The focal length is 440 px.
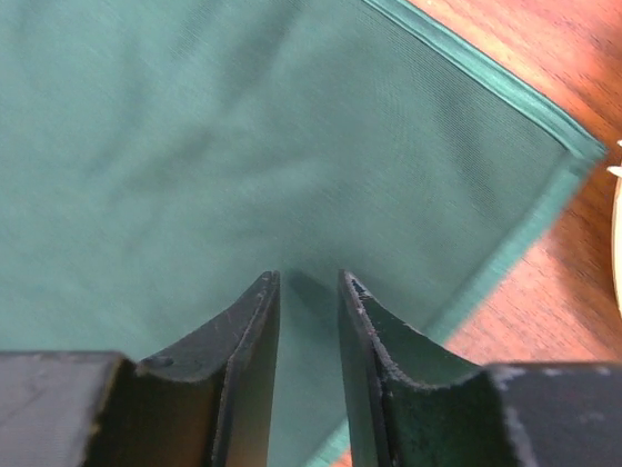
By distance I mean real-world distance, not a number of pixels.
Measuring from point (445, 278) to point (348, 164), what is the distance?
5.3 centimetres

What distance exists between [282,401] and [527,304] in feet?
0.33

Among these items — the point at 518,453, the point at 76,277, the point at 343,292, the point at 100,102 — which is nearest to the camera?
the point at 518,453

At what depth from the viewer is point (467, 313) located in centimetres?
15.6

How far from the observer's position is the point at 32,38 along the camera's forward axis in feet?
0.50

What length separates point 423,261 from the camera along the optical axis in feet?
0.50

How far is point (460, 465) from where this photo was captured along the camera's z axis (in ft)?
0.14

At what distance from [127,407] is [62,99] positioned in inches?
6.02

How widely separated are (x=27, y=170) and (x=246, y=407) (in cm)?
13.9

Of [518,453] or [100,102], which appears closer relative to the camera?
[518,453]

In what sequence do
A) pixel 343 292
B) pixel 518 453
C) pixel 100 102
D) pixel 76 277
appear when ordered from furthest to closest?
pixel 76 277
pixel 100 102
pixel 343 292
pixel 518 453

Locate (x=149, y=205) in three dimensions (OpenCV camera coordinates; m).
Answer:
(-0.060, -0.011, 0.163)

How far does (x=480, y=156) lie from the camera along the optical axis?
0.464ft

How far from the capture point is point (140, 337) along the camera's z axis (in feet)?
0.59

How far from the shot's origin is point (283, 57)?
142 mm

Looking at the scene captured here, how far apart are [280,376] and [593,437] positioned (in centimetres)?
15.4

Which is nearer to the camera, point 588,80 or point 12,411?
point 12,411

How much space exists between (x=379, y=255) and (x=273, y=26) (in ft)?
0.28

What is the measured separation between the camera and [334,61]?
0.14 m

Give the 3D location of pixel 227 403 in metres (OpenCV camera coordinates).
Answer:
(-0.013, 0.026, 0.067)

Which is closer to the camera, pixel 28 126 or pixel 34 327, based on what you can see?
pixel 28 126

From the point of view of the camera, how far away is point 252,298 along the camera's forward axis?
0.12 meters

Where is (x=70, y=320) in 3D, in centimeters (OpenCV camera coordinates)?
(-10.1, 3.6, 18.2)
